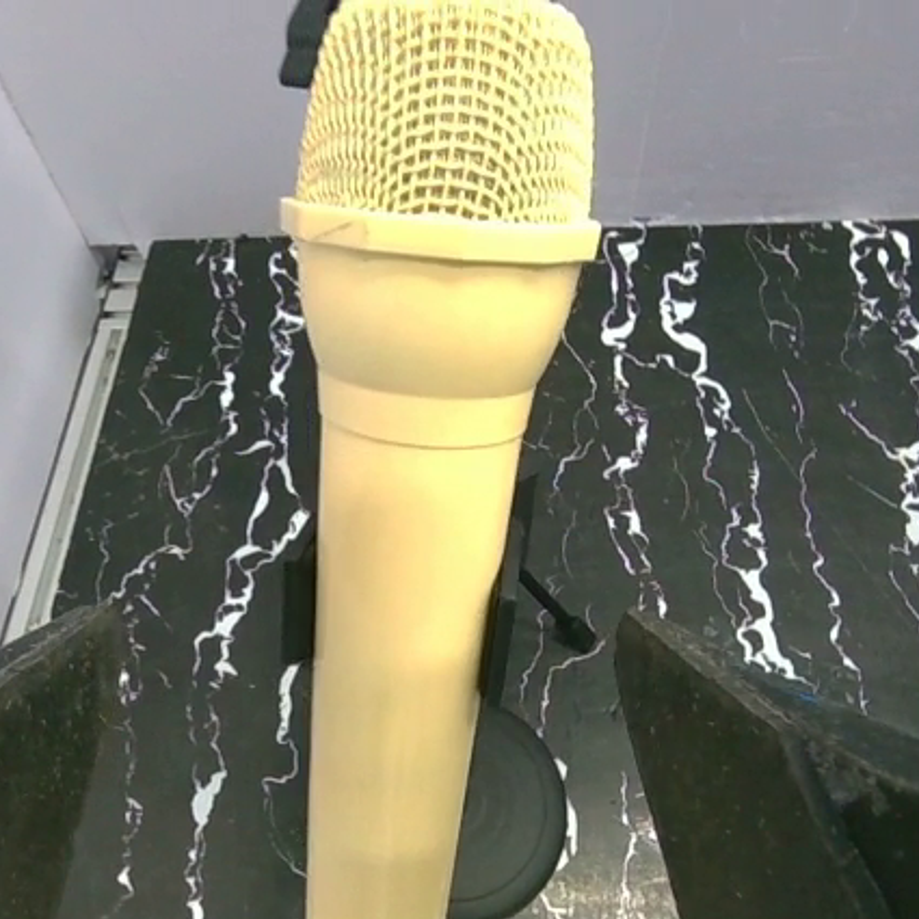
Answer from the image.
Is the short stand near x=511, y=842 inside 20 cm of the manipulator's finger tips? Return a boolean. false
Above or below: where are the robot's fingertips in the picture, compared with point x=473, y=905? above
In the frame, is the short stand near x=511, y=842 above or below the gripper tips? below
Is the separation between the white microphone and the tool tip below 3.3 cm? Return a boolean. false
